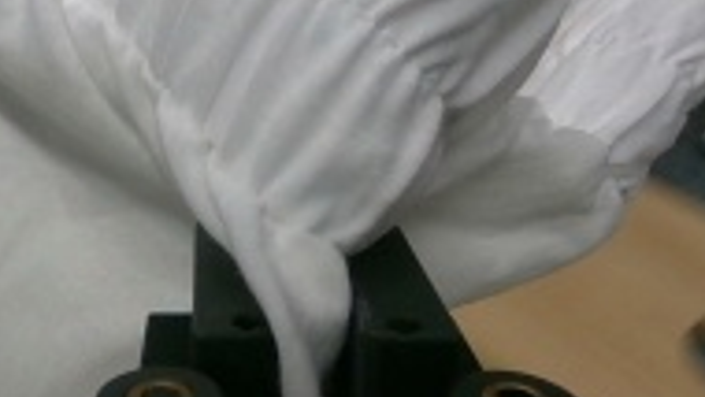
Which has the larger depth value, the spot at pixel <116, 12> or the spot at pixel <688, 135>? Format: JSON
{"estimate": "spot at pixel <688, 135>"}
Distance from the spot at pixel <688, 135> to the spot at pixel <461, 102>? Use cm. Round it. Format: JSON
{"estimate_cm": 167}
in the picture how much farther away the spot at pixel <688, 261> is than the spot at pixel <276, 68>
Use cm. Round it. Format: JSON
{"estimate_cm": 35}
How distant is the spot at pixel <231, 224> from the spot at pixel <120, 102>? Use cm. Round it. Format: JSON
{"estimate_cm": 2}
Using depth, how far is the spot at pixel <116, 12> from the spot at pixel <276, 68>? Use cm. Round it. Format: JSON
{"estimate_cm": 2}
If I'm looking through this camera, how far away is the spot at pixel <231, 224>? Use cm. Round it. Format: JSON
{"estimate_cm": 8}
